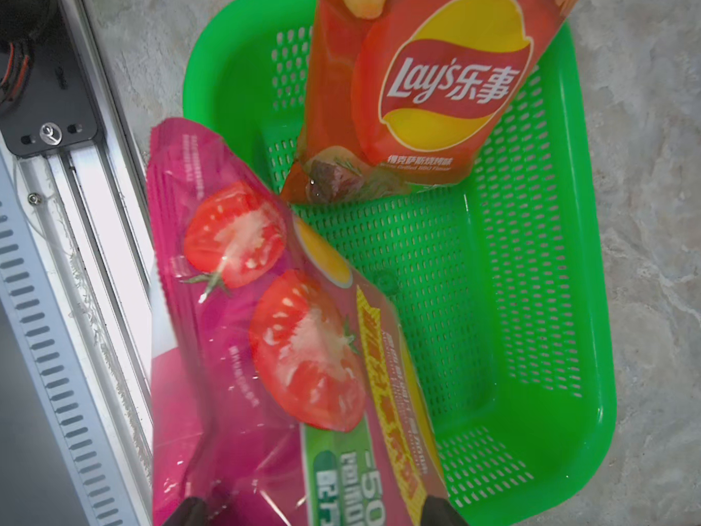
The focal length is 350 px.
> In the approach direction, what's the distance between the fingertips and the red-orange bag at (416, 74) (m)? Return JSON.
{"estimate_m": 0.166}
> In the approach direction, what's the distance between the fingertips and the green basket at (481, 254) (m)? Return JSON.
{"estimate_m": 0.264}
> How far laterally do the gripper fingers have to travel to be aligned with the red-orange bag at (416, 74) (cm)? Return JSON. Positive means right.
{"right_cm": 5.5}
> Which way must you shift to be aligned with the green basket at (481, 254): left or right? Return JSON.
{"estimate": "right"}
